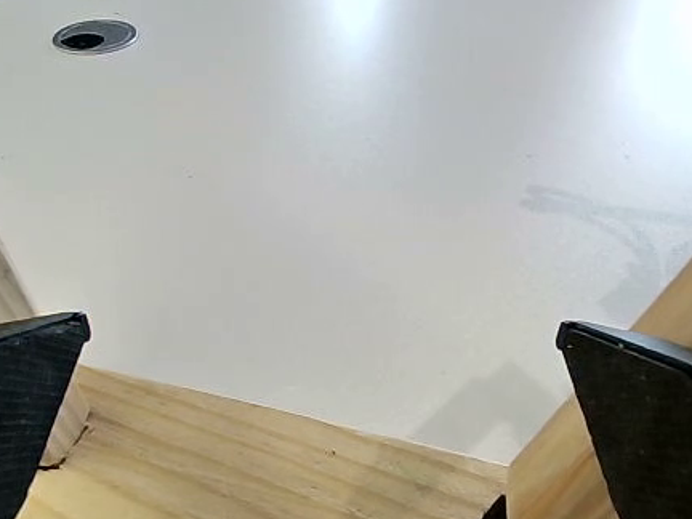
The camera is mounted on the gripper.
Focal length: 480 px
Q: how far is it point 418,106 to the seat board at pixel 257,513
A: Best guess: 10.6 inches.
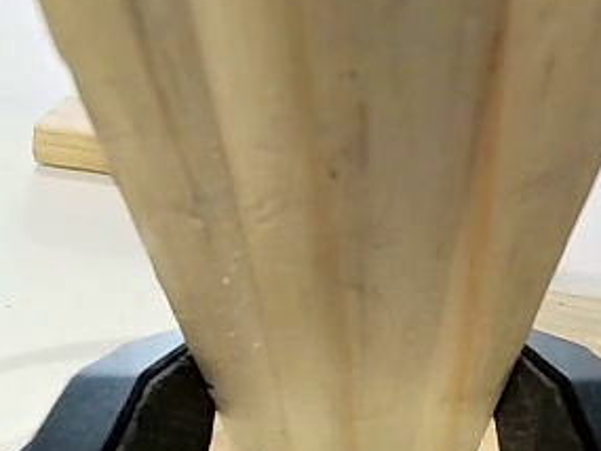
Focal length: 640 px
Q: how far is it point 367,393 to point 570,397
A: Best guess: 0.9 inches.
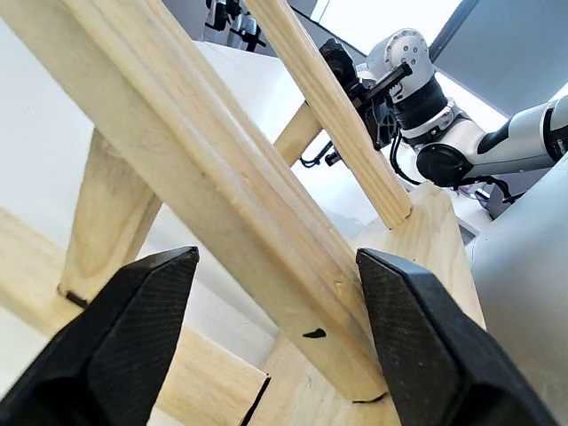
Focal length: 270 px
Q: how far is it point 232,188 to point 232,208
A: Best guess: 0.2 inches.
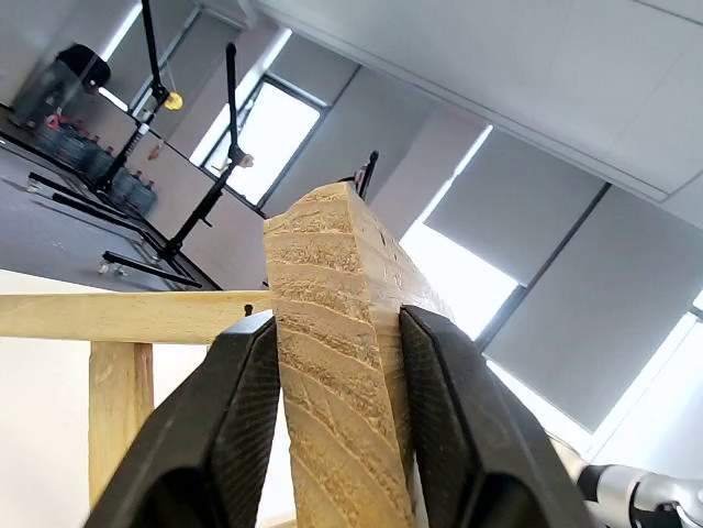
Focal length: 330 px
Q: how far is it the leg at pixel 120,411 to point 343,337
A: Best guess: 5.6 inches.
